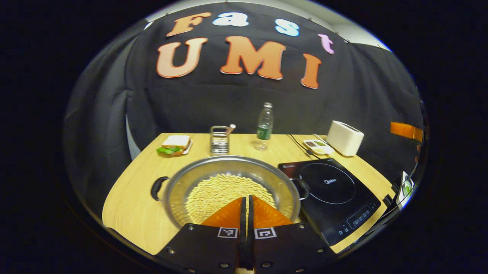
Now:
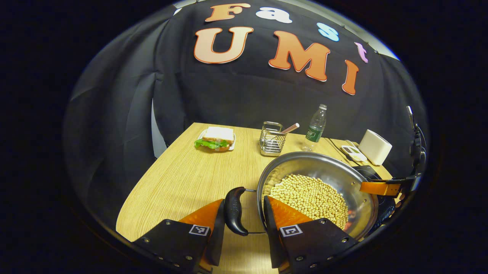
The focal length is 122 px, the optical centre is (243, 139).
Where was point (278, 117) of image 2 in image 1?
[235, 119]
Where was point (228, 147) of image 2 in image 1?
[182, 151]
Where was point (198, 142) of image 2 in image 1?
[158, 149]
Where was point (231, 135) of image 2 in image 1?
[186, 141]
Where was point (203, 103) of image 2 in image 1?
[168, 114]
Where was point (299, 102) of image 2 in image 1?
[255, 103]
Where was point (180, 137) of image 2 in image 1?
[147, 146]
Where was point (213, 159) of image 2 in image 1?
[170, 162]
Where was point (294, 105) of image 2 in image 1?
[250, 107]
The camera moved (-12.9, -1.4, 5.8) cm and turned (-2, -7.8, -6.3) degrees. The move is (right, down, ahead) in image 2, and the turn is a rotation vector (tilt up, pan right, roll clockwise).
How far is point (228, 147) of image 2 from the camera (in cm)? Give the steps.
Match in image 1: (182, 151)
Lens distortion: too large to triangulate
Estimated depth ≈ 39.5 cm
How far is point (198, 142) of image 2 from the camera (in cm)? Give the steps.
Match in image 1: (158, 149)
Lens distortion: too large to triangulate
Estimated depth ≈ 36.5 cm
